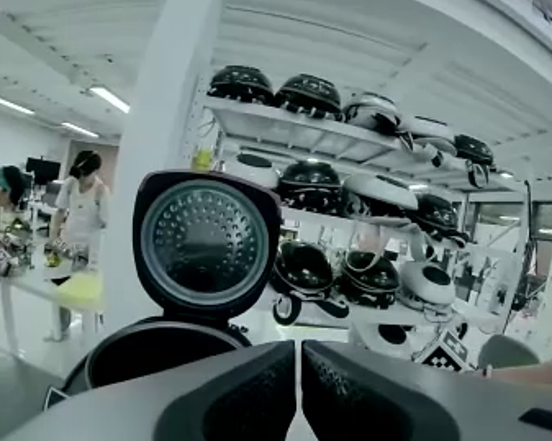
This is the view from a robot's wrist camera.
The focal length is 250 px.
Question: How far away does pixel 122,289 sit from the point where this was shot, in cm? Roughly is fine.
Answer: 95

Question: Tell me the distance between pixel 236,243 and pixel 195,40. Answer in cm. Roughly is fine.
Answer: 97

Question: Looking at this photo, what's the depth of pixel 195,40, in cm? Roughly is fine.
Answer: 90

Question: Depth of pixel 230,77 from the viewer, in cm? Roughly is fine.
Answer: 100

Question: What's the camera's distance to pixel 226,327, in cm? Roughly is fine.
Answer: 46

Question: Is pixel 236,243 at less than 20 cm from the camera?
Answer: No

